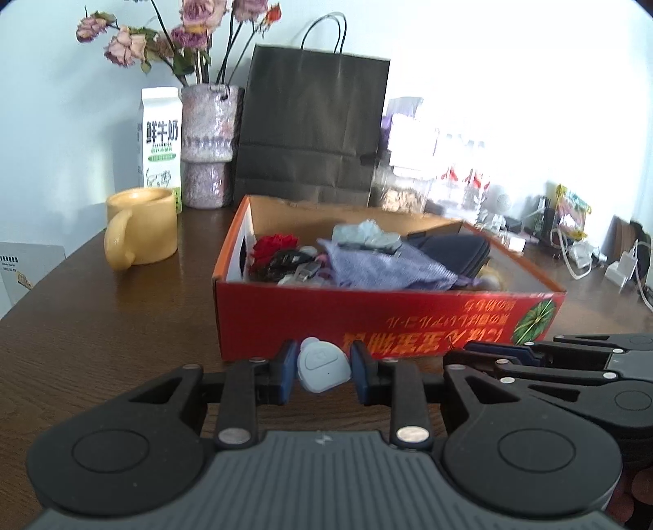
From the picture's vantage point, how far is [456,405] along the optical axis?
7.6cm

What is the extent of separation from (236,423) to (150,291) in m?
0.272

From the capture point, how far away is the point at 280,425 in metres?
0.174

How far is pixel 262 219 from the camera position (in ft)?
1.301

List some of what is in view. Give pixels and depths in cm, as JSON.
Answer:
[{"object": "purple cloth", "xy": [388, 268], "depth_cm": 24.3}, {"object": "dark paper bag", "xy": [309, 130], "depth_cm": 51.5}, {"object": "red cardboard box", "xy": [367, 314], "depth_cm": 20.6}, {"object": "milk carton", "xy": [159, 138], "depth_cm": 43.0}, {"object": "small pale grey rounded case", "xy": [322, 365], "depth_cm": 12.5}, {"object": "yellow mug", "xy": [141, 226], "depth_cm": 30.5}]

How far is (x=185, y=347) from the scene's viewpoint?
0.222m

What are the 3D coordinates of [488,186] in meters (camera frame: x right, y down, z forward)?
(0.407, -0.213, 0.660)

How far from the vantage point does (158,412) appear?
0.204ft

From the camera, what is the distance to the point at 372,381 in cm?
9.7

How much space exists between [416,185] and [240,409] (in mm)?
570

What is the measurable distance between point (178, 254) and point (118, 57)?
343 millimetres

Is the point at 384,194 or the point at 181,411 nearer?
the point at 181,411

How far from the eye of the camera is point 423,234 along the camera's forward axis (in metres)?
0.436

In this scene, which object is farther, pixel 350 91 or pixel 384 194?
pixel 384 194

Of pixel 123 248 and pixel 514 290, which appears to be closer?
pixel 123 248

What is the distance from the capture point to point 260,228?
40.2cm

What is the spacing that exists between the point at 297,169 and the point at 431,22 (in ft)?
1.632

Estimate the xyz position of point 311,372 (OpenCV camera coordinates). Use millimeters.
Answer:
(-6, 42, 123)
